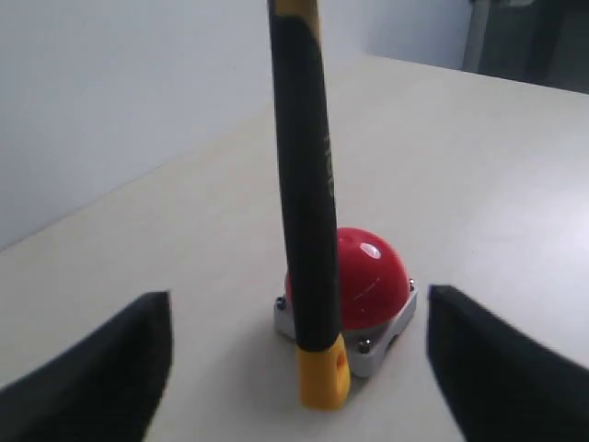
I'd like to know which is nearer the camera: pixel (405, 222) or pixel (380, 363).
Pixel (380, 363).
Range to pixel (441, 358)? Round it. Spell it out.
Eleven centimetres.
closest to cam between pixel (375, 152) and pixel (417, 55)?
Pixel (375, 152).
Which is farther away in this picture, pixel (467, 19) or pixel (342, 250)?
Pixel (467, 19).
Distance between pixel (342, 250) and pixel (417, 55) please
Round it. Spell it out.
Eighty-four centimetres.
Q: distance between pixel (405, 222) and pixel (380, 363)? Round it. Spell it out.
Seventeen centimetres.
